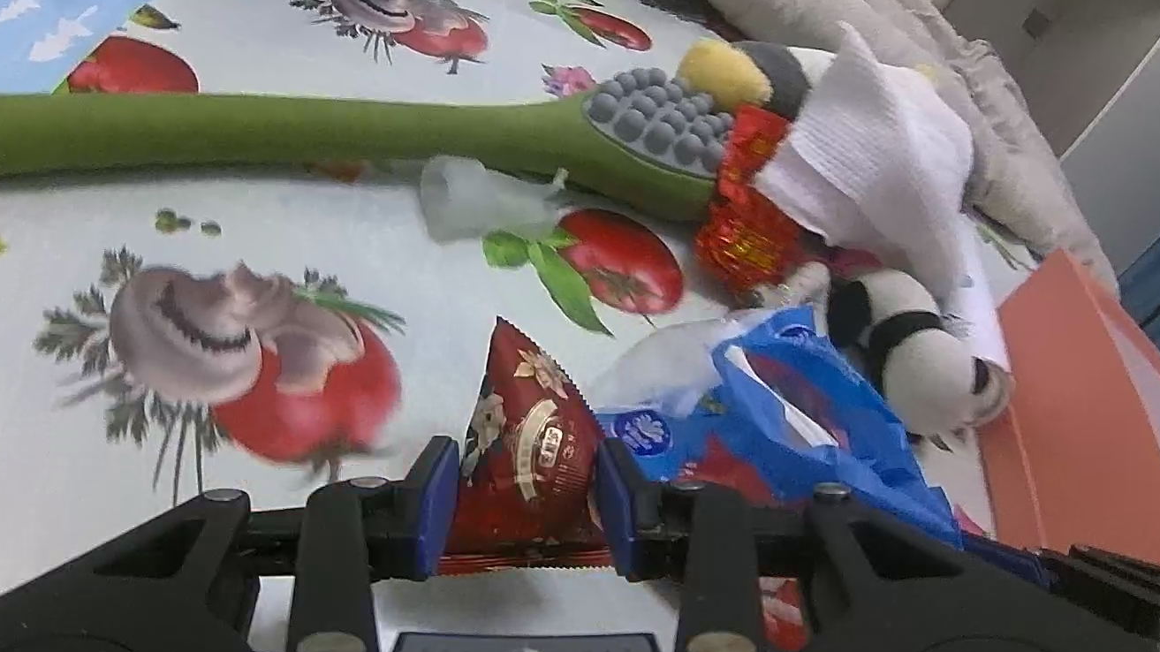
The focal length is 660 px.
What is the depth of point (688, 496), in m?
0.10
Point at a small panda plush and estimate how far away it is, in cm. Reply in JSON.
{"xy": [925, 372], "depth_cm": 30.3}
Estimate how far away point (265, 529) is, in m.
0.09
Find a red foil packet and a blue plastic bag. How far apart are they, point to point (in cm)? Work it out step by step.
Red foil packet: pixel (532, 436), depth ≈ 15.4 cm
Blue plastic bag: pixel (787, 420), depth ≈ 19.6 cm
Gap across the image ≈ 8.1 cm
Depth gap = 19.6 - 15.4 = 4.2 cm
Straight-line distance = √(gap across the image² + depth gap²) = √(8.1² + 4.2²) = 9.1 cm
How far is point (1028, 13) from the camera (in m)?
1.60
